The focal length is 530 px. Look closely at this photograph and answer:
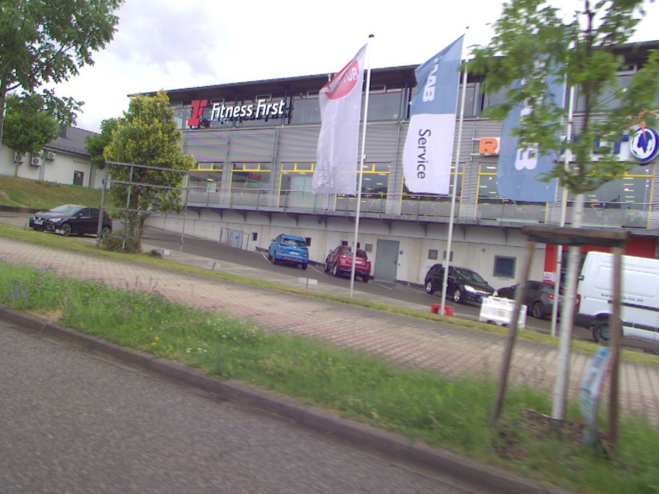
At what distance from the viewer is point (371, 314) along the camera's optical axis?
1115 cm

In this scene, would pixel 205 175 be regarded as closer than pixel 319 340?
No

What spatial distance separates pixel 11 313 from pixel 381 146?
81.0 feet

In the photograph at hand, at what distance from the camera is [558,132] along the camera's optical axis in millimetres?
4538

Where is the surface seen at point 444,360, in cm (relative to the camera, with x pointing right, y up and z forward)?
(162, -155, 752)

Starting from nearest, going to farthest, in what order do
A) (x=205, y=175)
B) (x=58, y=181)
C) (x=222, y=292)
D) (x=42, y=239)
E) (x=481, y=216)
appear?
(x=222, y=292), (x=42, y=239), (x=481, y=216), (x=205, y=175), (x=58, y=181)

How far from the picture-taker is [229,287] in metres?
12.9

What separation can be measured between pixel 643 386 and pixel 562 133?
4771 millimetres

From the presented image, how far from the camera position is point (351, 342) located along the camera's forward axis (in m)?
7.97

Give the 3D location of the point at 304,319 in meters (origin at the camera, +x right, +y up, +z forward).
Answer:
(-0.45, -1.26, 9.55)

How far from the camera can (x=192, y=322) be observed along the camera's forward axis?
6.92 m

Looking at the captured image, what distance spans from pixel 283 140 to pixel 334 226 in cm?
661

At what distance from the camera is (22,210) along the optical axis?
39996mm

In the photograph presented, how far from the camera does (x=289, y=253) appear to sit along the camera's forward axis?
87.9 ft

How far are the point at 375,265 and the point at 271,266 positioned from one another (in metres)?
6.45

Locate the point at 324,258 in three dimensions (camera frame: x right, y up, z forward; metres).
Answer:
(-0.33, -0.71, 31.39)

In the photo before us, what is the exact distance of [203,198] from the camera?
113 ft

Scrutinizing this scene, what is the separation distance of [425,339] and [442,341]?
29cm

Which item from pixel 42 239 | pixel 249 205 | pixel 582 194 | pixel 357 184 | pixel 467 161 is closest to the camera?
pixel 582 194

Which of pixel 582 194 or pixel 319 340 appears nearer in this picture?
pixel 582 194

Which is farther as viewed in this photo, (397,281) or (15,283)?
(397,281)

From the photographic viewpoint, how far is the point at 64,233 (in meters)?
20.5

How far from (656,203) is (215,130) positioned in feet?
87.9
